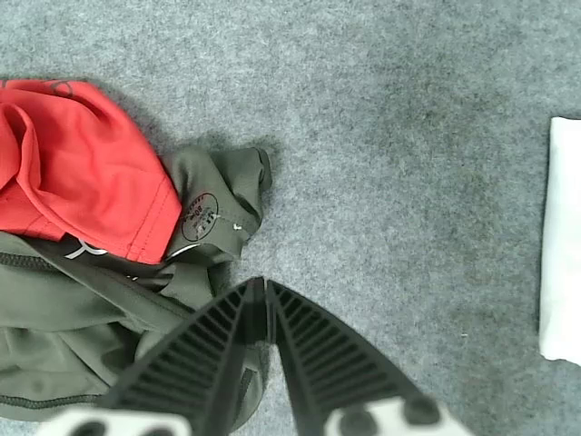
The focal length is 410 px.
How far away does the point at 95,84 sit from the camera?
10.45 inches

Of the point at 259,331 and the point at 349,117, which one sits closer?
the point at 259,331

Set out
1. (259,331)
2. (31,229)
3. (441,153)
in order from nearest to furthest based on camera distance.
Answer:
(259,331)
(31,229)
(441,153)

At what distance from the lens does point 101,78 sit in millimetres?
265

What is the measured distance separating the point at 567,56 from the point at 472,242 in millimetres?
124

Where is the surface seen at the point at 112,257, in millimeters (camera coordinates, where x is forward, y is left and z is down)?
(232, 100, 22)

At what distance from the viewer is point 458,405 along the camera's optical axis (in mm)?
260

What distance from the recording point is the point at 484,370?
0.846ft

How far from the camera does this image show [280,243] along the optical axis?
0.262 metres

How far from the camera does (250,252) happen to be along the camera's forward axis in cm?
26.3

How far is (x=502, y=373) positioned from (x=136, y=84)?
0.968 ft

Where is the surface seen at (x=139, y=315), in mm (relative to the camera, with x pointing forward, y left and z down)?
(222, 81, 52)

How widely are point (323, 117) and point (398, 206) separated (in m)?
0.072

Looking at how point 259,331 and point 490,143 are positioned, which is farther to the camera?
point 490,143

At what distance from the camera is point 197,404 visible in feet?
0.270

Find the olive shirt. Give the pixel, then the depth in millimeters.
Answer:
(223,195), 231 millimeters

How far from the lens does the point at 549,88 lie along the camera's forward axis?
24.7 centimetres

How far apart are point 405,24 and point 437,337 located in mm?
195
